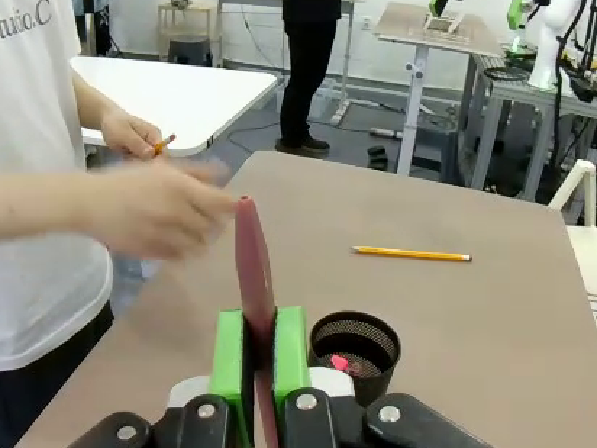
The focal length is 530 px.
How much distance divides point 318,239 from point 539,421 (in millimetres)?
405

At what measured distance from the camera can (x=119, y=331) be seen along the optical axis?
57.5cm

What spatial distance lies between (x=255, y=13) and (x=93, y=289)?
376.6cm

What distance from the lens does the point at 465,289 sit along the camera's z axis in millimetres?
704

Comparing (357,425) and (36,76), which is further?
(36,76)

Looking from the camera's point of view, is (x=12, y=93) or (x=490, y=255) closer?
(x=12, y=93)

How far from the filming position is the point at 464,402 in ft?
1.749

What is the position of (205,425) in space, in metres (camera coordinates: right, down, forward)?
(-0.019, 0.042, 0.104)

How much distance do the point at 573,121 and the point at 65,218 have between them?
2723 millimetres

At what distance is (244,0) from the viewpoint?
334.8 centimetres

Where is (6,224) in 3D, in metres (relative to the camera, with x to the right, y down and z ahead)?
(-0.232, 0.002, 0.374)

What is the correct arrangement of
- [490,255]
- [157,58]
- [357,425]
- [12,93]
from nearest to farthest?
1. [357,425]
2. [12,93]
3. [490,255]
4. [157,58]

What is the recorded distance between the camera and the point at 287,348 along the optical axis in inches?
5.23

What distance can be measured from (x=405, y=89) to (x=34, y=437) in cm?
412.3

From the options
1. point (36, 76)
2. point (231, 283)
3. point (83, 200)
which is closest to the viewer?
point (83, 200)

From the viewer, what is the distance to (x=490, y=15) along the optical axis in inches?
141.97

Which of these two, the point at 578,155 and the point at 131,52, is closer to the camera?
the point at 578,155

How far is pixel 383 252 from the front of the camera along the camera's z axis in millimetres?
756

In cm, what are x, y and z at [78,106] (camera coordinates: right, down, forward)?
(-30.5, -16.3, 67.7)

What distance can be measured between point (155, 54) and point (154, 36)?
164 millimetres

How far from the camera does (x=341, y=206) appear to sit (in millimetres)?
863

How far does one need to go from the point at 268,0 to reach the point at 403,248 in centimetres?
294.5

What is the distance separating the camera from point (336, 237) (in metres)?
0.785
